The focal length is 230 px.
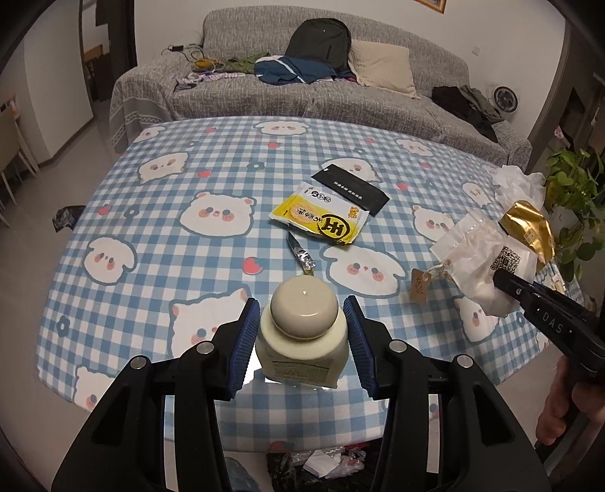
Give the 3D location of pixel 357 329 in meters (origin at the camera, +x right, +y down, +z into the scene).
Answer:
(0.022, 0.032, 0.086)

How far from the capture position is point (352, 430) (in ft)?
0.54

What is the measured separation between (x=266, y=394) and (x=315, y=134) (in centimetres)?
47.4

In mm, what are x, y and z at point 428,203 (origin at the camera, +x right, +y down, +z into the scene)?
(229, -80, 367)

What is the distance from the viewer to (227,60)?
0.97 m

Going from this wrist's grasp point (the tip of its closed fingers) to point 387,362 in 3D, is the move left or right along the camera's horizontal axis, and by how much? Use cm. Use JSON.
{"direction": "right", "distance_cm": 2.9}

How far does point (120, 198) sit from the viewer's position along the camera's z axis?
29.6 cm

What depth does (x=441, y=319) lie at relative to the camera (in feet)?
0.79

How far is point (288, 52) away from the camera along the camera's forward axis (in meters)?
0.98

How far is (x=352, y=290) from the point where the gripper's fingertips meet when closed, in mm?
137

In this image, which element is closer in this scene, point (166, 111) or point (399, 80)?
point (166, 111)

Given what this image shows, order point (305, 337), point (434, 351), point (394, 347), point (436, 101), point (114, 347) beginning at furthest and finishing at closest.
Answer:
point (436, 101) > point (434, 351) > point (114, 347) > point (305, 337) > point (394, 347)

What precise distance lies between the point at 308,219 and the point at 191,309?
173mm

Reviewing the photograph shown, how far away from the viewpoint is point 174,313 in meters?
0.21

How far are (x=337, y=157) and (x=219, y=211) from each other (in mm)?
241

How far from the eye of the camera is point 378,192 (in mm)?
354

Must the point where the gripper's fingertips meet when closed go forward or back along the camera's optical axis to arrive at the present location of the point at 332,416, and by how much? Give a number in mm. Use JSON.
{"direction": "forward", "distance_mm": 43}

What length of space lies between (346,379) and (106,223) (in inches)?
15.22

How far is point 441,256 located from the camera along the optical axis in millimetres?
184

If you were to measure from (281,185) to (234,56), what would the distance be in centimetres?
127.8

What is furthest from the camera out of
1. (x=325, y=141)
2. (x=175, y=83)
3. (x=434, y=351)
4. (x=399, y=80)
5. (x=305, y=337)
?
(x=399, y=80)

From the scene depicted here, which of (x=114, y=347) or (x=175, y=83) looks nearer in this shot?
(x=114, y=347)

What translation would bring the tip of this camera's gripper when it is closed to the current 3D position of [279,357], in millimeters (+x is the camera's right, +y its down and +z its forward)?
(-9, 14, -35)

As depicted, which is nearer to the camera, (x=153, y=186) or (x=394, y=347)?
(x=394, y=347)

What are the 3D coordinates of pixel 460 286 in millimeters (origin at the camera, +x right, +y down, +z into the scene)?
(145, 35, 173)

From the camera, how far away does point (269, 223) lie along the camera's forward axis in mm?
296

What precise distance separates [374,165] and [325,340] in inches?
15.48
